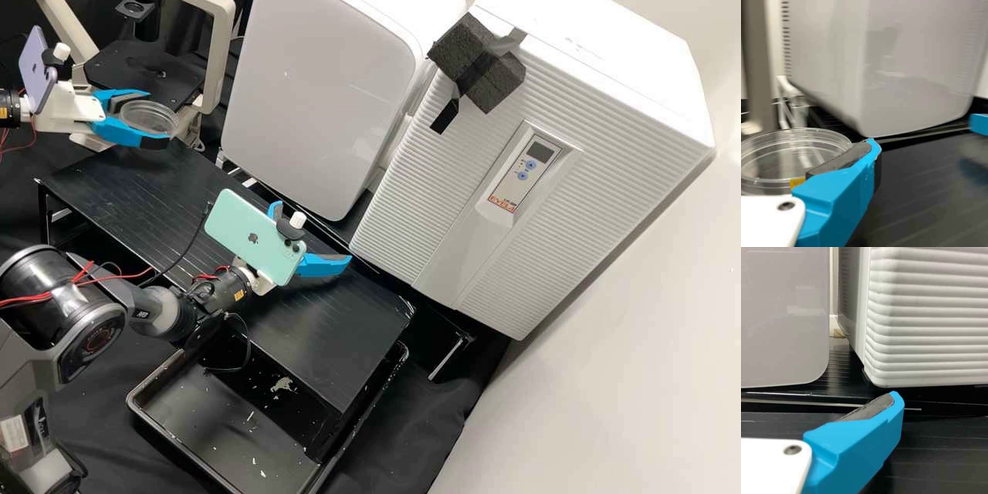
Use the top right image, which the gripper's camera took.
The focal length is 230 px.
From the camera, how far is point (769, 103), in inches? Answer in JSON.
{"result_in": 12}

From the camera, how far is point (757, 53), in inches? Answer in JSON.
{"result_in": 11}

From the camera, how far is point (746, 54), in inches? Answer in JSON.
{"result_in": 11}

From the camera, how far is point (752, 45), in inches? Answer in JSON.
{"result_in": 11}

